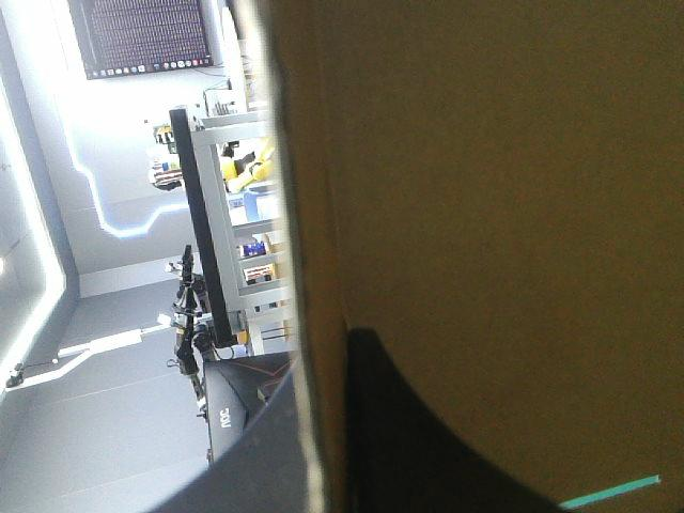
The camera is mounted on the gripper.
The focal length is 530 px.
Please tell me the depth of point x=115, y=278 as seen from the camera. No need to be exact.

415 centimeters.

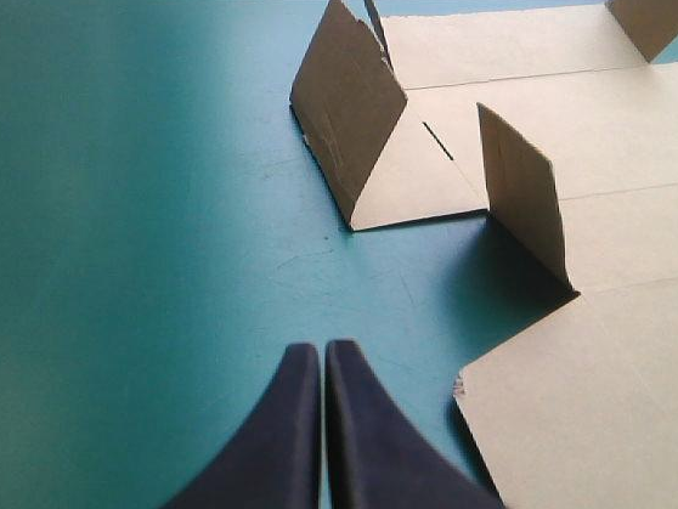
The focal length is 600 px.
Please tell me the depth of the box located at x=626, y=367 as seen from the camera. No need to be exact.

33 centimeters.

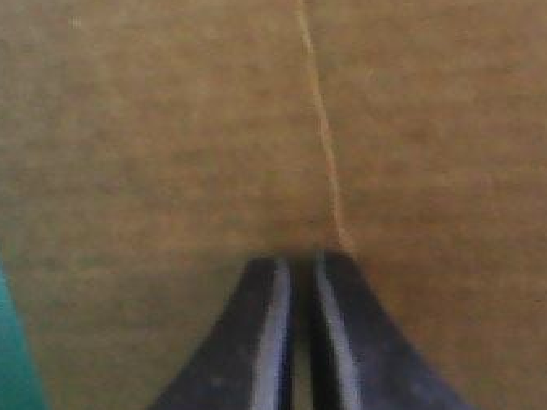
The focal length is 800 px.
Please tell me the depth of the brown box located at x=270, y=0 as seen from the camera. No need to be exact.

11 centimeters.

